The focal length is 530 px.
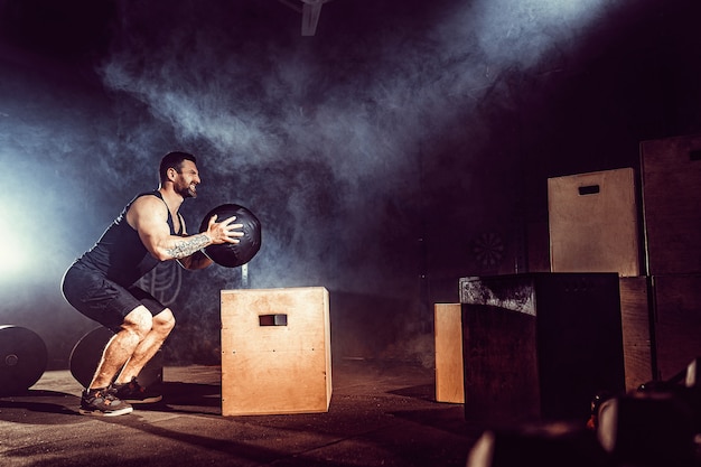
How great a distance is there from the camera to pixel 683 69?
594 cm

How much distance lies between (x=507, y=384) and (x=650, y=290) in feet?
3.87

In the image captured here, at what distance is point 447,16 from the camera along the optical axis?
7453 millimetres

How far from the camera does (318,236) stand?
26.5 feet

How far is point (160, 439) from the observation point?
3160 mm

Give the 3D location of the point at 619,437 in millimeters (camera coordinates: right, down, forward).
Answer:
(710, 537, 1409)

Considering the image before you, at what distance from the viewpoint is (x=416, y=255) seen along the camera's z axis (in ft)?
24.6

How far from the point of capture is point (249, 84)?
8438 millimetres

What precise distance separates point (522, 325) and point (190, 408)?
8.83 ft

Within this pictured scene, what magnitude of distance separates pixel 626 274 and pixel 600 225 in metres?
0.38

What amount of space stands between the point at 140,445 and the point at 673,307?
3279 millimetres

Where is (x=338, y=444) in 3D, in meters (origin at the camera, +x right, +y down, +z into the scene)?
(-0.06, 1.14, 2.90)

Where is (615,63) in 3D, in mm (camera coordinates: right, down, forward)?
(3189, -2049, 6438)

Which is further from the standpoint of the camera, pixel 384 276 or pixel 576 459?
pixel 384 276

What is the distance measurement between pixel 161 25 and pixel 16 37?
227 cm

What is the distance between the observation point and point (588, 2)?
21.6ft

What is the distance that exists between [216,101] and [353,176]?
2.60 m

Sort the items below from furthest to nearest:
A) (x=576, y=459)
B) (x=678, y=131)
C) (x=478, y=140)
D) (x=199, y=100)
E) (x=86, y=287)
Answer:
(x=199, y=100) → (x=478, y=140) → (x=678, y=131) → (x=86, y=287) → (x=576, y=459)

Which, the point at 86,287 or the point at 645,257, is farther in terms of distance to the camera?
the point at 86,287

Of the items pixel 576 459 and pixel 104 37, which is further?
pixel 104 37

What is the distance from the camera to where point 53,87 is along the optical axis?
866cm

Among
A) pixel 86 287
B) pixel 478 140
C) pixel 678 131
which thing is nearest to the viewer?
pixel 86 287

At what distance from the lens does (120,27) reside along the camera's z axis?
8648mm
